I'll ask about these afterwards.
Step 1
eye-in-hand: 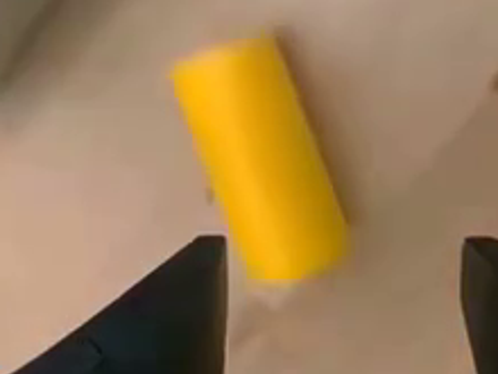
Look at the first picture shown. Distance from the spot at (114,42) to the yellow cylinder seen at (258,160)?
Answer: About 2.4 inches apart.
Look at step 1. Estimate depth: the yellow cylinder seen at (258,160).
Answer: The camera is 7.0 inches from the yellow cylinder seen at (258,160).
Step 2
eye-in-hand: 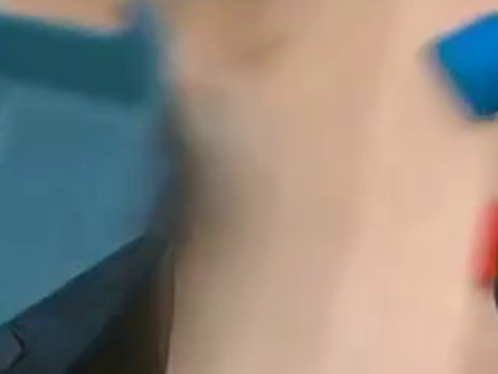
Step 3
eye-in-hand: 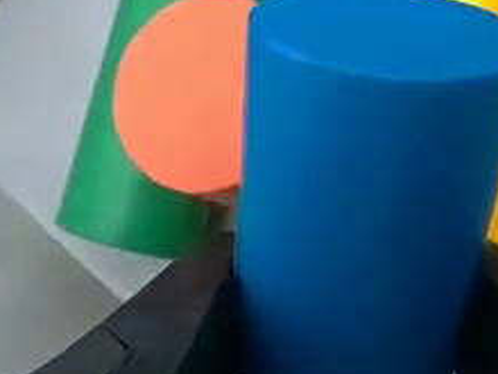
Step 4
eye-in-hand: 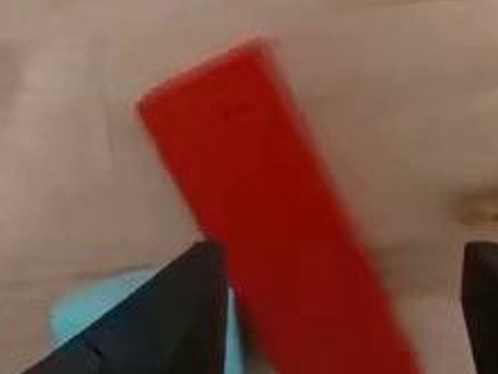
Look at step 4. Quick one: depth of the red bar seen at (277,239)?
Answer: Around 5.4 inches.
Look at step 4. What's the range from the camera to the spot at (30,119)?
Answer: 5.9 inches from the camera.
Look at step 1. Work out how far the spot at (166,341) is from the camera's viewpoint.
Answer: Maybe 3.0 inches.
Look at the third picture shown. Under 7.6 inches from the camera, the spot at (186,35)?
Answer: yes
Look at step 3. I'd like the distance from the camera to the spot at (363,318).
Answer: That's 3.3 inches.
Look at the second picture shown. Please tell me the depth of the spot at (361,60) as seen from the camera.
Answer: Roughly 11.9 inches from the viewpoint.
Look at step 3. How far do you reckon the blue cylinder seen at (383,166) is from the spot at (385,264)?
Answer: Roughly 0.5 inches.
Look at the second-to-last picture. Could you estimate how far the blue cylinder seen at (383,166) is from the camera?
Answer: Approximately 2.9 inches.
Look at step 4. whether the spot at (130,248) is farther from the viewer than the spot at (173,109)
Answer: yes
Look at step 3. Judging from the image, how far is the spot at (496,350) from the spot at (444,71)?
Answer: Somewhere around 1.3 inches.
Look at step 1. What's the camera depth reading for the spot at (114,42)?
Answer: The depth is 8.2 inches.
